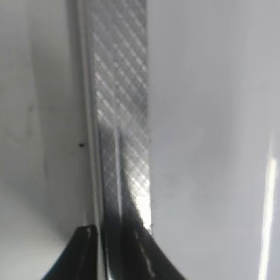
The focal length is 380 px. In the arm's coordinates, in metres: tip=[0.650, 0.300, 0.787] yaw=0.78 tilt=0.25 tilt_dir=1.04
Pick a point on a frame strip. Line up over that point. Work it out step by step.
Frame strip: at (119, 72)
Spot straight below the gripper: (107, 266)
Error right in the picture ≈ 0.002 m
Error up in the picture ≈ 0.060 m
Picture right, in the arm's axes = (cos(yaw), sin(yaw)) = (cos(0.78), sin(0.78)) = (0.711, 0.703)
Picture up, in the arm's axes = (-sin(yaw), cos(yaw)) = (-0.703, 0.711)
Move = error right · picture right + error up · picture up = 0.002 · (0.711, 0.703) + 0.060 · (-0.703, 0.711) = (-0.041, 0.044) m
New position = tip + move = (0.650, 0.300) + (-0.041, 0.044) = (0.609, 0.344) m
Distance to move = √((-0.041)² + 0.044²) = 0.060 m
Already lined up (within 0.02 m)? 0.060 ≥ 0.02, so no
